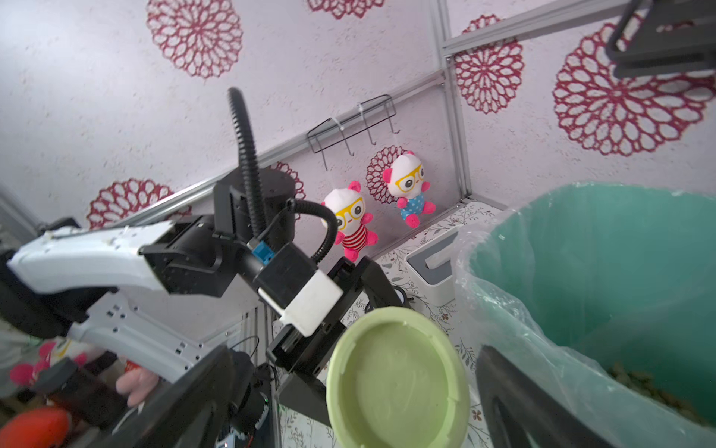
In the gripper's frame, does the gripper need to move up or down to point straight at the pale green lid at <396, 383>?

Down.

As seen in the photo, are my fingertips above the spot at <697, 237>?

No.

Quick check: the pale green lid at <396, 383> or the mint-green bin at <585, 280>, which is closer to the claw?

The pale green lid.

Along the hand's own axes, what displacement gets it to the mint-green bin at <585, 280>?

Right 29.7 cm / down 12.4 cm / forward 19.7 cm.

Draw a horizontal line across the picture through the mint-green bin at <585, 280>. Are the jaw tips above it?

No.

